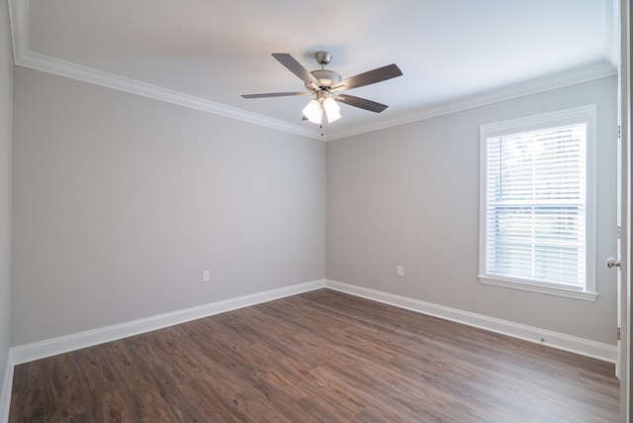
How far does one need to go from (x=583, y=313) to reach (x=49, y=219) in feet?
15.4

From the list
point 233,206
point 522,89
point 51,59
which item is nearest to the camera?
point 51,59

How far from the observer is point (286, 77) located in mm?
2807

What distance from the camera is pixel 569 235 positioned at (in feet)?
8.93

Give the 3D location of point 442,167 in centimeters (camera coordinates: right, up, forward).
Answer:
(150, 52, 358)

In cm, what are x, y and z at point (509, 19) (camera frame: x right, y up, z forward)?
(127, 126, 197)

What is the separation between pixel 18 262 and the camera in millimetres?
2406

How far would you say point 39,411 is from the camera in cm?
187

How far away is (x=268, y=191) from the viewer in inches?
164

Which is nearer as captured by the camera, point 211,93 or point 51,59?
point 51,59

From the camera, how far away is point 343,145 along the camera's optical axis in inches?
184

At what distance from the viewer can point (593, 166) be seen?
8.42 ft

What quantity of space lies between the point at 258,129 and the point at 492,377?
3635 mm

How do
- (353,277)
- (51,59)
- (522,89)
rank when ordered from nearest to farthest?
1. (51,59)
2. (522,89)
3. (353,277)

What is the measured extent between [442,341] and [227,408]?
6.71 ft

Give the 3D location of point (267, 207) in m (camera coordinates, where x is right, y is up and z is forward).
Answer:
(-0.68, 0.05, 4.17)

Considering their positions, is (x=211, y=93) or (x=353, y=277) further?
(x=353, y=277)

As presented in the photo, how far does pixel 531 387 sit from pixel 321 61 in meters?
2.91

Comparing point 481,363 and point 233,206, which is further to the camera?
point 233,206

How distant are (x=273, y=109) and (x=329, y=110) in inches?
60.1

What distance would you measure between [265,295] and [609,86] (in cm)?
418

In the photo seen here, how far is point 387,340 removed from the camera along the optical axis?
292cm

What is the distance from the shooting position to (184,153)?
335 cm
